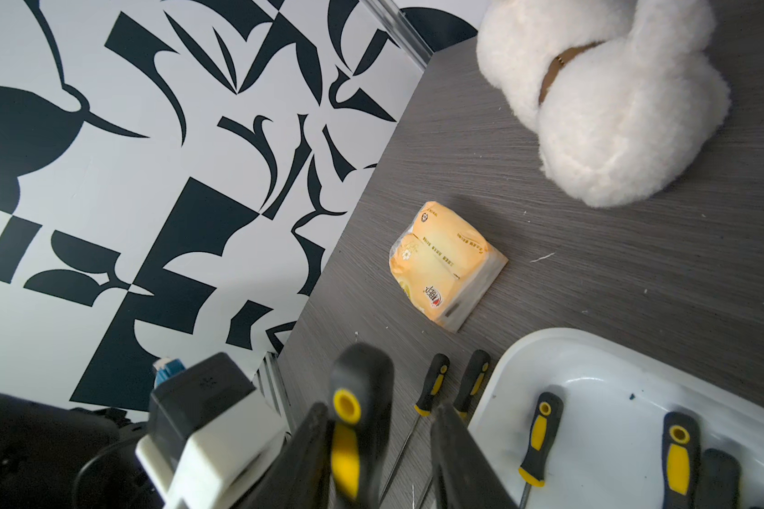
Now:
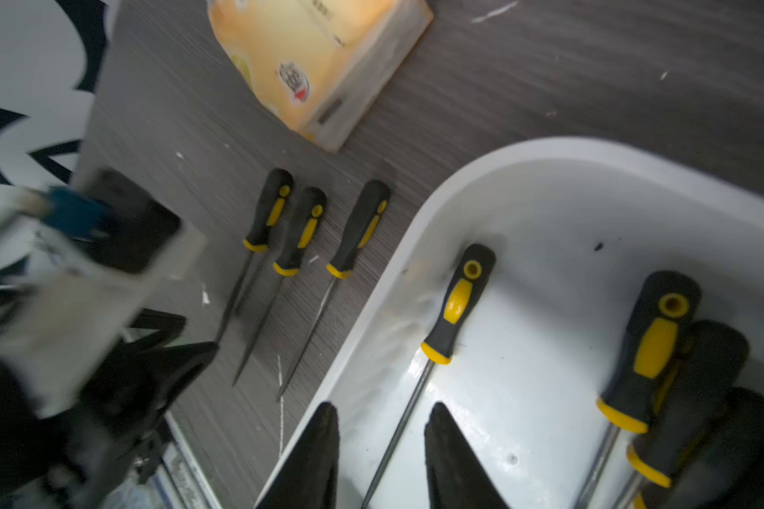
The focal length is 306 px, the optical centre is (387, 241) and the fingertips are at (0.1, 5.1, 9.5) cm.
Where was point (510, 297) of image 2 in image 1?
[580, 434]
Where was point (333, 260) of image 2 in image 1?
[453, 404]
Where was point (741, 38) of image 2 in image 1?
[683, 272]
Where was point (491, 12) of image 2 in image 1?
[540, 257]
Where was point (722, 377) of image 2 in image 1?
[728, 488]
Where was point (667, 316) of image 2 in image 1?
[678, 442]
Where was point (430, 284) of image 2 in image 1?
[519, 420]
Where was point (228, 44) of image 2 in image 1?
[398, 276]
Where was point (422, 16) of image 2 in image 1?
[501, 261]
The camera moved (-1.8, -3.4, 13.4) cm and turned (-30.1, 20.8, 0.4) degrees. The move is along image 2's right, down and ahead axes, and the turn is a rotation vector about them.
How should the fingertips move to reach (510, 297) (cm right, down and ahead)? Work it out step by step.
In image 1: (580, 434)
Lens distortion: small
Without the rotation = (580, 434) rotated by (30.1, -20.8, -0.4) degrees = (432, 240)
Parallax in x = 432 - 510 = -78 px
Pixels from centre = 432 - 387 = 45 px
Depth = (focal length * move right - pixels from centre * move ahead) / parallax = (306 * (-1.8) - 45 * 13.4) / (-78) = (-550.8 - 603) / (-78) = -1153.8 / (-78) = 14.8 cm
Right of the camera ≈ 5.9 cm
Down from the camera ≈ 2.5 cm
From the fingertips = (right, down, depth) - fingertips = (5.9, 2.5, 14.8) - (0.1, 5.1, 9.5) = (5.8, -2.6, 5.3) cm
If I closed now, would that point be between the fingertips? no
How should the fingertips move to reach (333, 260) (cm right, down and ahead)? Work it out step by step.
In image 1: (453, 404)
Lens distortion: small, but non-square pixels can throw off triangulation
Estimated depth ≈ 19.2 cm
Right of the camera = (x - centre x) * depth / focal length = (333 - 387) * 19.2 / 306 = -3.4 cm
Down from the camera = (y - centre y) * depth / focal length = (260 - 241) * 19.2 / 306 = 1.2 cm
From the fingertips = (right, down, depth) - fingertips = (-3.4, 1.2, 19.2) - (0.1, 5.1, 9.5) = (-3.5, -3.9, 9.7) cm
If I closed now, would that point be between the fingertips? no
